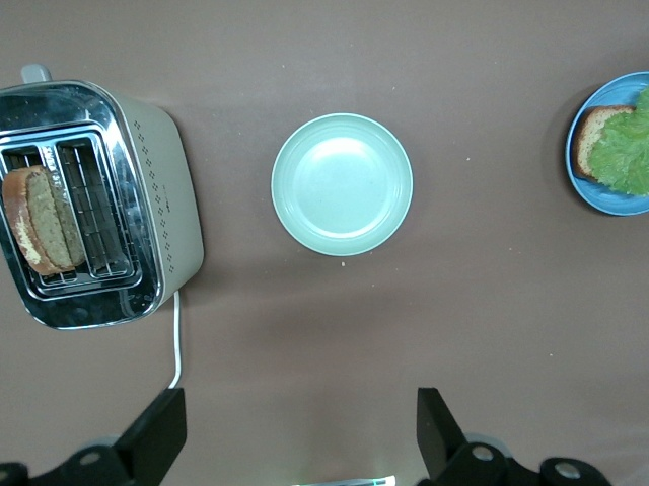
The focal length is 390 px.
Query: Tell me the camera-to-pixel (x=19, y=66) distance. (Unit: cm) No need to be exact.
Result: I'd estimate 53 centimeters.
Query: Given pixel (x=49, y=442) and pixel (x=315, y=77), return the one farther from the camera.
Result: It would be pixel (x=49, y=442).
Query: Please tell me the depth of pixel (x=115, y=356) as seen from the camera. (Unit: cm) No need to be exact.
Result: 62 centimeters from the camera.
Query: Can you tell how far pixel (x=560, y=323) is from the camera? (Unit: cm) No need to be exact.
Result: The camera is 63 centimeters from pixel (x=560, y=323).
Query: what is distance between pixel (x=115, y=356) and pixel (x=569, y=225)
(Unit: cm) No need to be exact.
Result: 74 centimeters
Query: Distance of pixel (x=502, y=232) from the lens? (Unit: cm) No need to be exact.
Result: The camera is 60 centimeters from pixel (x=502, y=232).
